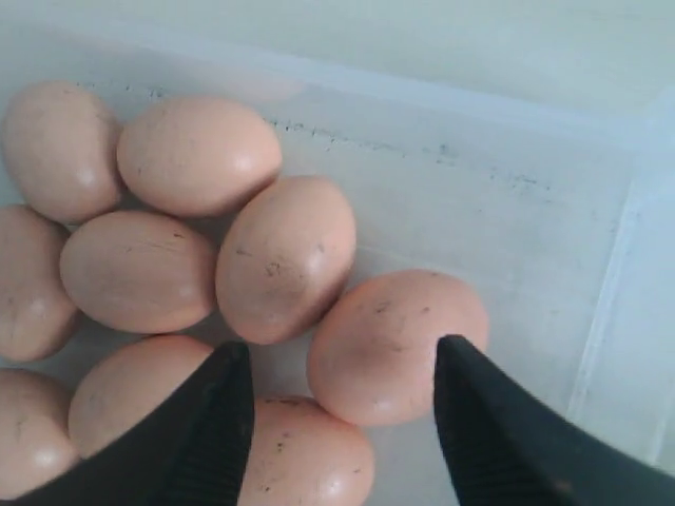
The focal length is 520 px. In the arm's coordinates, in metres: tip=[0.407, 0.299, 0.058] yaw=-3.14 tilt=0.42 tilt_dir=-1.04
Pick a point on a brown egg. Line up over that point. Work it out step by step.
Brown egg: at (289, 247)
Going straight down, the gripper lands at: (360, 353)
Offset right in the picture ≈ -0.022 m
Offset up in the picture ≈ 0.029 m
Picture right, in the arm's axes = (cos(yaw), sin(yaw)) = (cos(-3.14), sin(-3.14)) = (-1.000, -0.002)
Picture up, in the arm's axes = (-sin(yaw), cos(yaw)) = (0.002, -1.000)
Move = offset right × picture right + offset up × picture up = -0.022 × (-1.000, -0.002) + 0.029 × (0.002, -1.000) = (0.022, -0.029) m
Target = tip + move = (0.407, 0.299) + (0.022, -0.029) = (0.429, 0.270) m
Distance to move = √(0.022² + (-0.029)²) = 0.036 m
Already lined up (within 0.02 m)? 0.036 ≥ 0.02, so no
